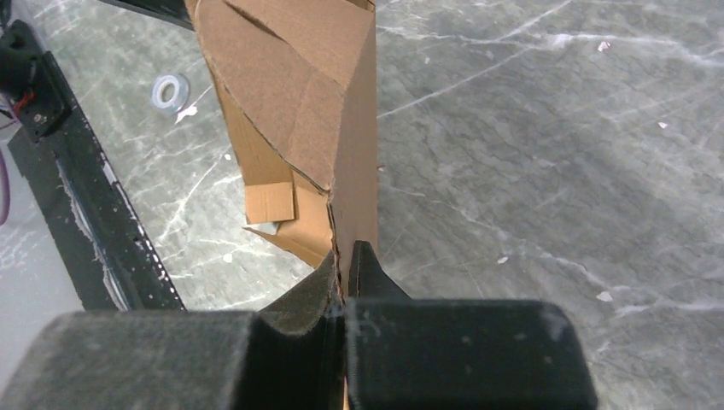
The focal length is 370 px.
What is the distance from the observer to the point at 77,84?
489 millimetres

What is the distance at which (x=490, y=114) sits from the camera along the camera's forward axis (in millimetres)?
313

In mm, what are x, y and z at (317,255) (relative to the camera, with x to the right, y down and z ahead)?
(-47, 48, 341)

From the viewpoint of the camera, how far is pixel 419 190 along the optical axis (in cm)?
32.4

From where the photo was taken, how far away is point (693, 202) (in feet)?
0.855

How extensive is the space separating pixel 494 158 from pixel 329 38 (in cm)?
20.6

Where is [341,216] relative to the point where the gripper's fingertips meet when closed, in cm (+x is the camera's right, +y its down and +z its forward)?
(-0.3, -1.4, -3.1)

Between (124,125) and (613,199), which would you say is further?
(124,125)

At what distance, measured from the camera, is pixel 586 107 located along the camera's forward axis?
11.44 inches

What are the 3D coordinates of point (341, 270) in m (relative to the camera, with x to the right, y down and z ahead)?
(-0.008, 0.019, 0.107)

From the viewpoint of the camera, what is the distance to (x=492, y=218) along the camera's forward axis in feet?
0.991

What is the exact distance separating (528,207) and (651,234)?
0.280ft

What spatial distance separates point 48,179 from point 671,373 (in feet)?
2.236

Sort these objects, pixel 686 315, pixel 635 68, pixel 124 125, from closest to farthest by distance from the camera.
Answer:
1. pixel 686 315
2. pixel 635 68
3. pixel 124 125

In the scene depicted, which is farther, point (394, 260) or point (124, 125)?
point (124, 125)

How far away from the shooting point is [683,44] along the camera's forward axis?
0.902 feet

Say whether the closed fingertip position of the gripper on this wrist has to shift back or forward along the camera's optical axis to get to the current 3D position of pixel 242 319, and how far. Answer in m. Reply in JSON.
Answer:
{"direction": "back", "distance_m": 0.117}

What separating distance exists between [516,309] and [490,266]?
11.05 inches

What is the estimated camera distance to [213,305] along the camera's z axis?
0.376 m

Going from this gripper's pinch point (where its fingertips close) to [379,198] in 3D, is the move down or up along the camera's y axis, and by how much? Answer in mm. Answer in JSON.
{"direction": "up", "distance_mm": 23}

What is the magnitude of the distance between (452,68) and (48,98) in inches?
20.83

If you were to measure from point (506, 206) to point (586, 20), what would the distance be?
0.165 metres

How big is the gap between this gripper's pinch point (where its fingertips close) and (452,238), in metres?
0.178

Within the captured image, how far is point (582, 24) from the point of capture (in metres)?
0.299

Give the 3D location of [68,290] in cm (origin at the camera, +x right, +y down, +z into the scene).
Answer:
(-36.1, 10.5, 44.1)

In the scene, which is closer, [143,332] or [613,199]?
[143,332]

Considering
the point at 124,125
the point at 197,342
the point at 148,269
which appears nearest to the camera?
the point at 197,342
